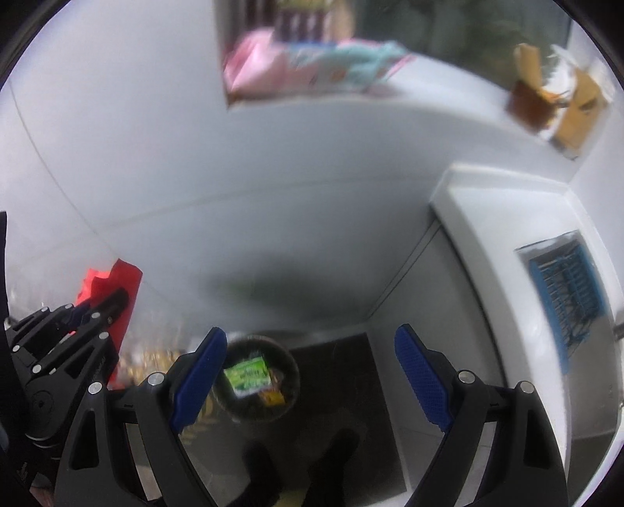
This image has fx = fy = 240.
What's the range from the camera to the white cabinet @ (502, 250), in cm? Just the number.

26.8

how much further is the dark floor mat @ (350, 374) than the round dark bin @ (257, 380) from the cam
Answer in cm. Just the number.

22.7

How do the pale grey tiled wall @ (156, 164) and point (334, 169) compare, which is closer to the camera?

pale grey tiled wall @ (156, 164)

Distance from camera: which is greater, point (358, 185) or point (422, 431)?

point (422, 431)

